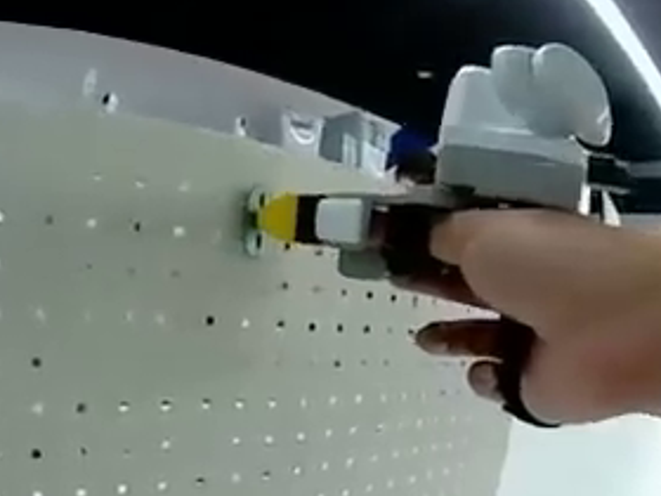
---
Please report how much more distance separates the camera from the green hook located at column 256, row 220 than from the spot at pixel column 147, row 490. 0.06 m
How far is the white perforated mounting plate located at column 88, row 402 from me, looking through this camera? 0.24 m
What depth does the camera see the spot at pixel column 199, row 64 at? 2.92 m
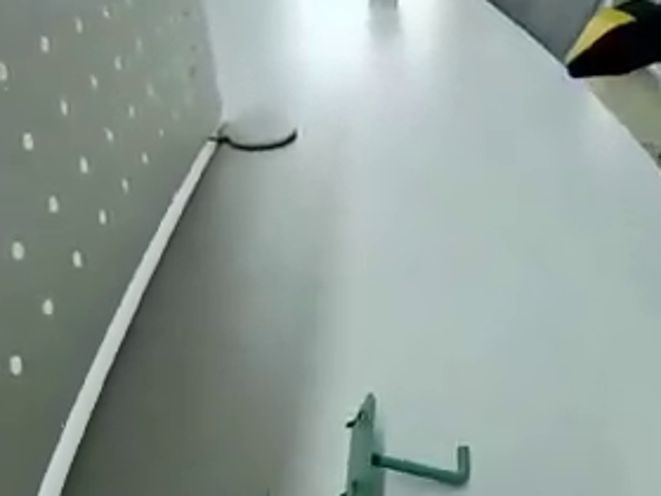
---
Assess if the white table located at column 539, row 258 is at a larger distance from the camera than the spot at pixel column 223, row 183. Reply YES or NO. NO
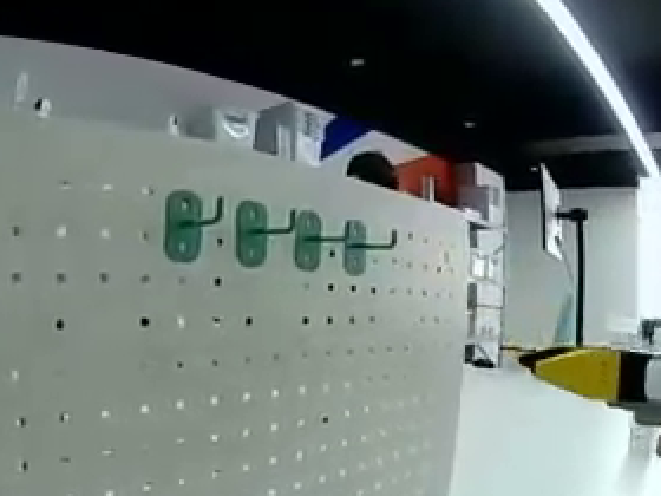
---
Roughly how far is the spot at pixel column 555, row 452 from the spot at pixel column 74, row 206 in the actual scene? 0.94 m
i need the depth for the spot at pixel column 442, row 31 3.14 m
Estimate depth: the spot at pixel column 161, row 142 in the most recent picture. 0.29 m
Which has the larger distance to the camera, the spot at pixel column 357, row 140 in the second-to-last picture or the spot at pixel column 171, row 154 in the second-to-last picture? The spot at pixel column 357, row 140 in the second-to-last picture
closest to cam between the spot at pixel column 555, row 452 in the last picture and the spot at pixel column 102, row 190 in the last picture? The spot at pixel column 102, row 190 in the last picture
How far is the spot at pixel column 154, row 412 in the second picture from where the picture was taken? 0.17 m
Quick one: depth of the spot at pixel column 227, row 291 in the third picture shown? 0.32 m
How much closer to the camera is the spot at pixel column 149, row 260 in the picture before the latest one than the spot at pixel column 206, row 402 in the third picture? 0.06 m
